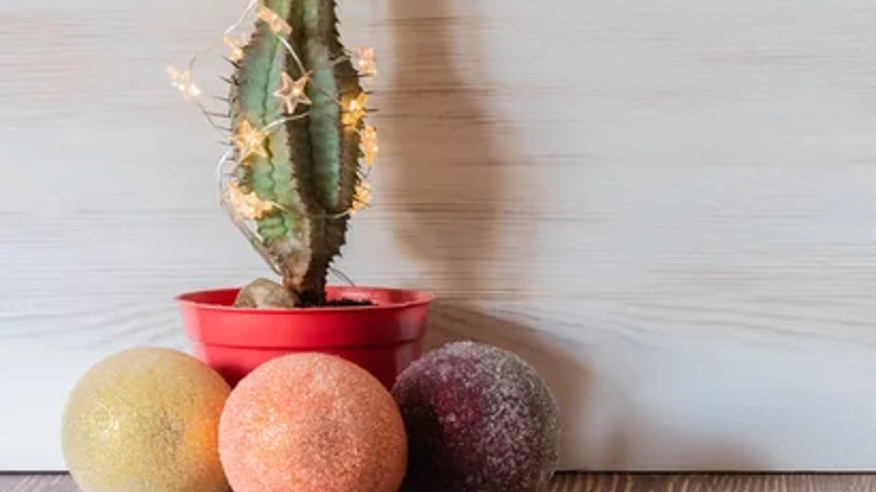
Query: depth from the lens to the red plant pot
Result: 1.016 m
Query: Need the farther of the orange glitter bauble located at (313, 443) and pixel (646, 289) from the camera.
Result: pixel (646, 289)
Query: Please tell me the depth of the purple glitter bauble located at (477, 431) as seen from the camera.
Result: 0.980 m
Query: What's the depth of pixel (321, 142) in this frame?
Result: 1.047 m
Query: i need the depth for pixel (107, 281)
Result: 1.118 m
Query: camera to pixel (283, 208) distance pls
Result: 1.041 m
